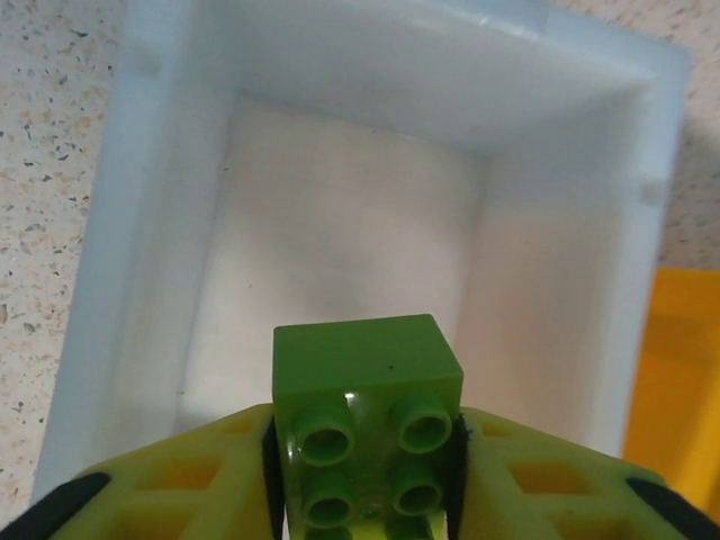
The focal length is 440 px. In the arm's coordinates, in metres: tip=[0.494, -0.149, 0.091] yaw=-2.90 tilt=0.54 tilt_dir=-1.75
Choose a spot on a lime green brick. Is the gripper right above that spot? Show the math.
Lime green brick: pixel (366, 405)
Where the gripper would land: (365, 430)
Gap right in the image ≈ -0.004 m
Gap up in the image ≈ 0.011 m
Image right, in the arm's axes = (cos(yaw), sin(yaw)) = (cos(-2.90), sin(-2.90)) = (-0.971, -0.239)
Image up, in the arm's axes = (-sin(yaw), cos(yaw)) = (0.239, -0.971)
Move = gap right × image right + gap up × image up = -0.004 × (-0.971, -0.239) + 0.011 × (0.239, -0.971) = (0.007, -0.010) m
Target = tip + move = (0.494, -0.149) + (0.007, -0.010) = (0.501, -0.159) m
Length of the move = √(0.007² + (-0.010)²) = 0.012 m
Lined up (within 0.02 m)? 0.012 < 0.02, so yes
